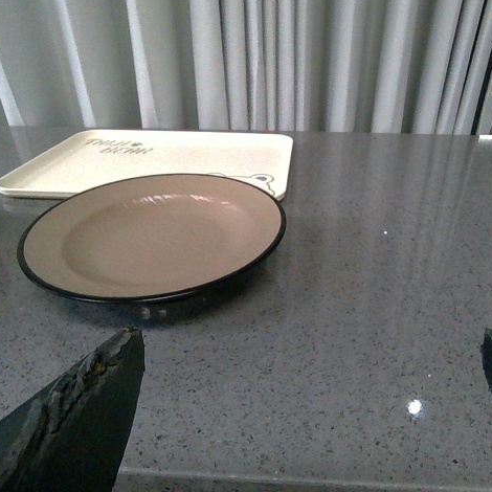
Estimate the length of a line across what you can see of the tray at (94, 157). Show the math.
Real span ≈ 38.2 cm
Edges: (24, 164), (289, 165)
Apparent span = √((289 - 24)² + (165 - 164)²) = 265 px
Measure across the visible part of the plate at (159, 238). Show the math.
Real span ≈ 21.7 cm
Edges: (20, 241), (282, 235)
Apparent span = √((282 - 20)² + (241 - 235)²) = 262 px
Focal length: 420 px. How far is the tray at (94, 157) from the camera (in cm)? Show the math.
Depth = focal length · real span / apparent span = 420 · 38.2 / 265 = 60.5 cm
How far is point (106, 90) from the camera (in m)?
0.79
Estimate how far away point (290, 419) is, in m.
0.25
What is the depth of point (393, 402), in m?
0.26
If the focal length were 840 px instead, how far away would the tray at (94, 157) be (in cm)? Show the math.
Depth = focal length · real span / apparent span = 840 · 38.2 / 265 = 121.1 cm
